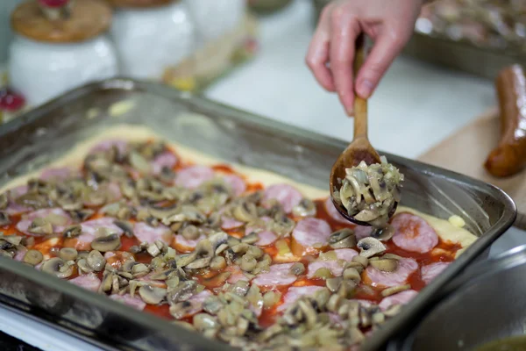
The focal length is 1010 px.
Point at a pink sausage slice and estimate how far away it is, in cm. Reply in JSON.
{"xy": [393, 275], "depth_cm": 86.3}
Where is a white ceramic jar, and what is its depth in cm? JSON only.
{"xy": [58, 66], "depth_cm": 105.9}
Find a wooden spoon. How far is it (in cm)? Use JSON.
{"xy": [358, 141], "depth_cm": 91.5}
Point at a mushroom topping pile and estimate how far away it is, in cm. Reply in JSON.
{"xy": [371, 191], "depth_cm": 87.3}
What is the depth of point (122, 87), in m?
1.07
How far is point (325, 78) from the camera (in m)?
0.98
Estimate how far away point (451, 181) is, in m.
0.91
